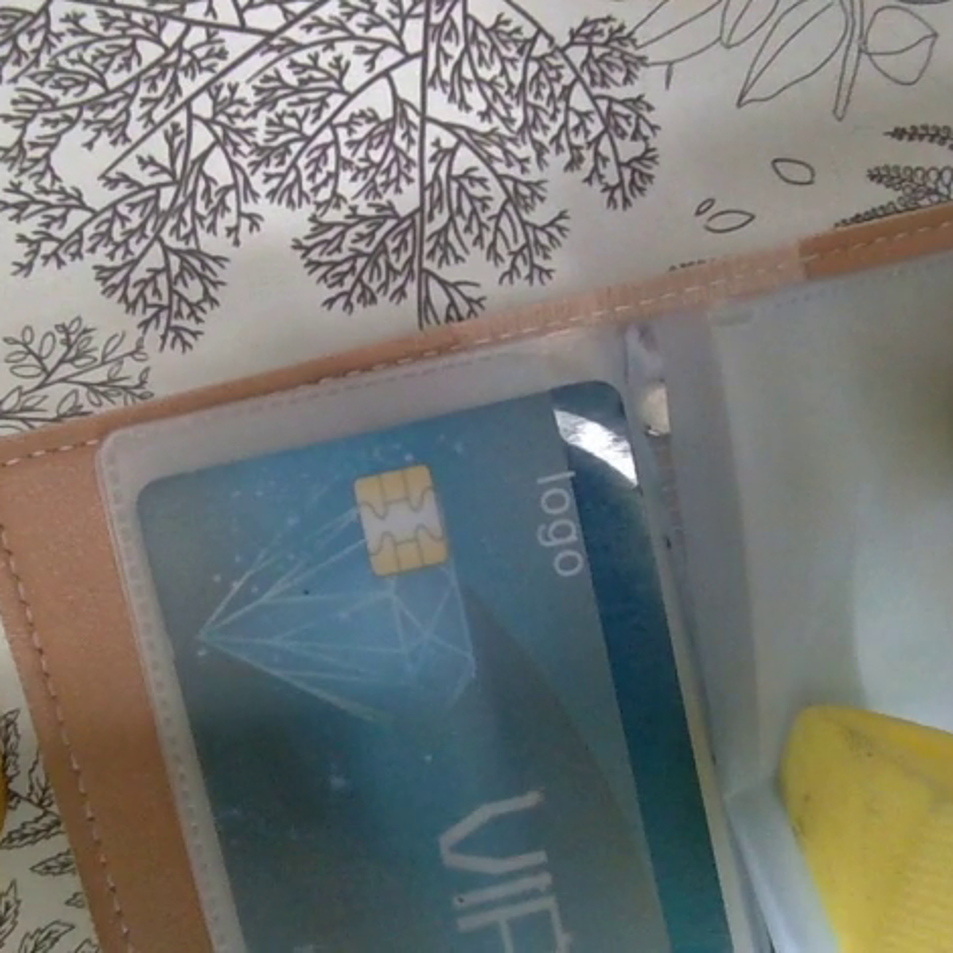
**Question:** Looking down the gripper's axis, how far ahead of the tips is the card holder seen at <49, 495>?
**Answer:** approximately 1.0 centimetres

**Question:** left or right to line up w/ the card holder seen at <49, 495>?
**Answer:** left

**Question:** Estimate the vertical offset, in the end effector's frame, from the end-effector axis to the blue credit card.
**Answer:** 1.9 centimetres up

